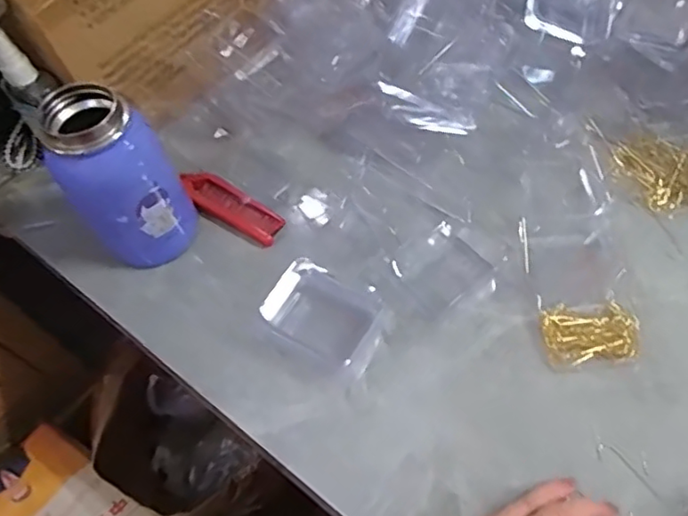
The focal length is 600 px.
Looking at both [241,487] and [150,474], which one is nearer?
[241,487]

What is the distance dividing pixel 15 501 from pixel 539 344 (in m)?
0.616

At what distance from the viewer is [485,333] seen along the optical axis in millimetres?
450

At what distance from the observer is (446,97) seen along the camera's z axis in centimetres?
53.3

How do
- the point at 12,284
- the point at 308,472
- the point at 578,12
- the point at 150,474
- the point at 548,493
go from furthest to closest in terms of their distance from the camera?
the point at 150,474 > the point at 12,284 > the point at 578,12 > the point at 308,472 > the point at 548,493

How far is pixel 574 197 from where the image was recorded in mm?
503

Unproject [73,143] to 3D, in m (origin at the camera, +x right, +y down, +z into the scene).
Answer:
(-0.175, -0.075, 0.415)

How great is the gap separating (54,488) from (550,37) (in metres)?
0.724

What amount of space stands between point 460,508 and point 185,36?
0.479 meters

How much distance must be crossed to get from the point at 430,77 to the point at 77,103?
283 mm

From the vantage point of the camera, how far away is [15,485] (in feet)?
2.366

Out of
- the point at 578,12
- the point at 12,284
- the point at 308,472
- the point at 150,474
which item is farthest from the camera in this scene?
the point at 150,474

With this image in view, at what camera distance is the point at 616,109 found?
535 mm

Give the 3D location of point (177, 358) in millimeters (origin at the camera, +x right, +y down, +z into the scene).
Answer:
(-127, 77, 480)

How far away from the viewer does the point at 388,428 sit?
42.2 cm

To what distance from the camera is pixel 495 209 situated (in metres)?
0.509

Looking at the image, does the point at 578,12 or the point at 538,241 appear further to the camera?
the point at 578,12

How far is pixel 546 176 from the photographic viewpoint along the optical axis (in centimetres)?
51.6

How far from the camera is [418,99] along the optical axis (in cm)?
52.7

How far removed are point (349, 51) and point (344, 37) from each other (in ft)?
0.040

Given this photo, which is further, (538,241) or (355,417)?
(538,241)

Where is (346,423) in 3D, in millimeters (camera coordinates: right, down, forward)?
(3, 118, 428)

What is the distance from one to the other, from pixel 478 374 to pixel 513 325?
5.0 centimetres
